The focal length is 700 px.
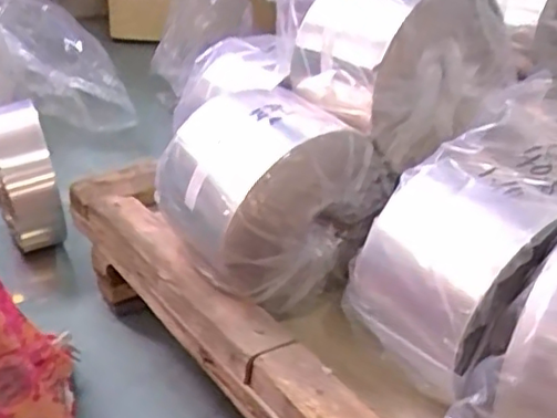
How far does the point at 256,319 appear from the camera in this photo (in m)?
0.807

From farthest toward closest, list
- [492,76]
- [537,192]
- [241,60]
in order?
[241,60]
[492,76]
[537,192]

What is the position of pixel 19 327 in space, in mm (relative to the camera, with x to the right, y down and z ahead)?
(-272, 125, 736)

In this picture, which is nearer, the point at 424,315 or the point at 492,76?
the point at 424,315

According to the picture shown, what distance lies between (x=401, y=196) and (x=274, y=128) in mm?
178

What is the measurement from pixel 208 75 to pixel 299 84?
10.18 inches

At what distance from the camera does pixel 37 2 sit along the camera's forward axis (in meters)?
1.580

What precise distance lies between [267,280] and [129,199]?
318 mm

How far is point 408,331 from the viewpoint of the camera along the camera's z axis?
73.2 cm

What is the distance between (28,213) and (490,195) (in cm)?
74.2

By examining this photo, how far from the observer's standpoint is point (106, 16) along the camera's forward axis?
7.194 ft

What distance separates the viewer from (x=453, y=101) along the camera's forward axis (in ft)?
2.923

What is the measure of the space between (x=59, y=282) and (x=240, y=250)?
0.558 metres

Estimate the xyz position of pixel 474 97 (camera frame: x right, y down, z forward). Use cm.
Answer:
(24.6, -14.0, 88.1)

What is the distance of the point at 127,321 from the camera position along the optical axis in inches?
41.47

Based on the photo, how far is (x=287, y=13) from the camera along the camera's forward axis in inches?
34.60

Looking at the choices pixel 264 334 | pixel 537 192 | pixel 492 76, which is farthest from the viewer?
pixel 492 76

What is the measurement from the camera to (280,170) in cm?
76.4

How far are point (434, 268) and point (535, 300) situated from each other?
0.149 metres

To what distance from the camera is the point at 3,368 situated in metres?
0.661

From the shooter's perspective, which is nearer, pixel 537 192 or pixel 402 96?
pixel 537 192

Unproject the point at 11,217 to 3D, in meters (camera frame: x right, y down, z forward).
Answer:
(-0.422, 0.013, 1.105)

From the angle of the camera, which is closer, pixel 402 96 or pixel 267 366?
pixel 267 366
